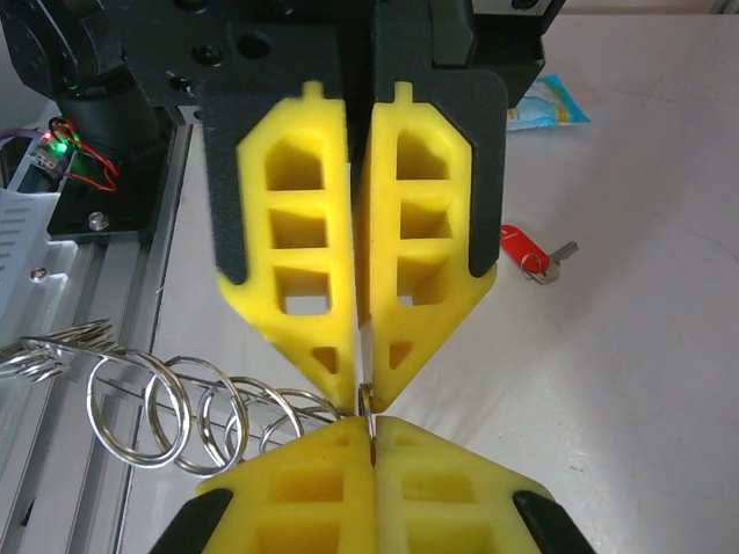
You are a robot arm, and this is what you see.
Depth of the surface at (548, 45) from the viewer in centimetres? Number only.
53.8
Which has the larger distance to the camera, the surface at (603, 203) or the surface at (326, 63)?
surface at (603, 203)
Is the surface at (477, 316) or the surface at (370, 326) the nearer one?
surface at (370, 326)
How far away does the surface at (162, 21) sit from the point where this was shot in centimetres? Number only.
8.6
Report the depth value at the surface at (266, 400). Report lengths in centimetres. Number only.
24.4
